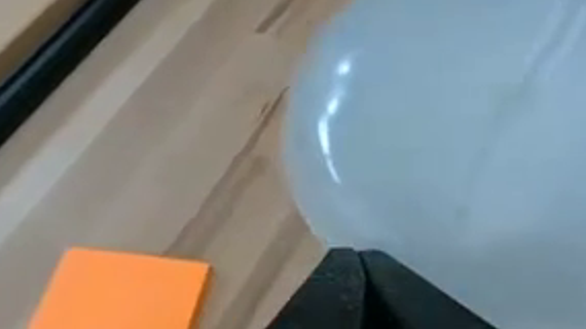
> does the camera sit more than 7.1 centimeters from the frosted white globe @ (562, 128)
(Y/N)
Y
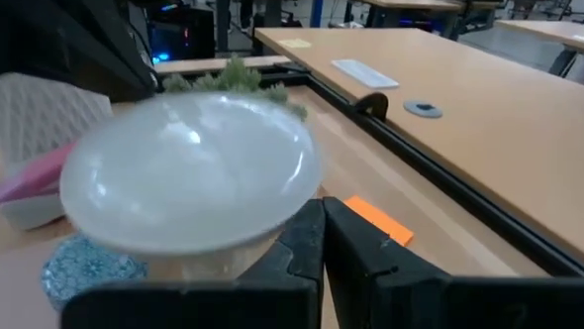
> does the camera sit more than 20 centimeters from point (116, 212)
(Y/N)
N
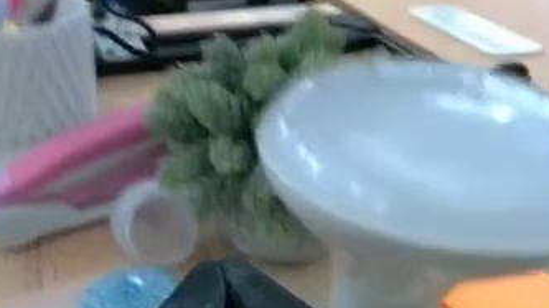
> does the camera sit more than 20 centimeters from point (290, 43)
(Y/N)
Y
